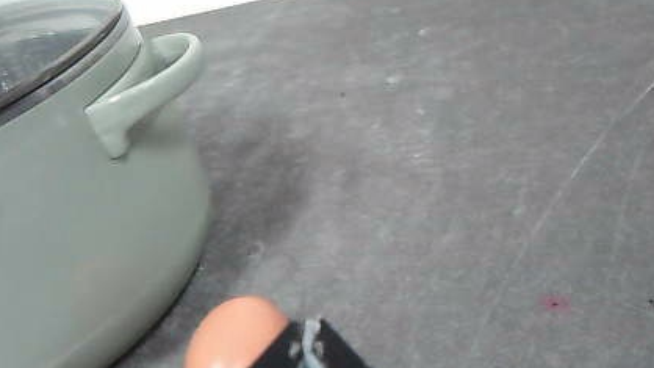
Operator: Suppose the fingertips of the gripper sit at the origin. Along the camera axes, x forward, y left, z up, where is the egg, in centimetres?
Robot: (13.9, 2.8, -2.5)
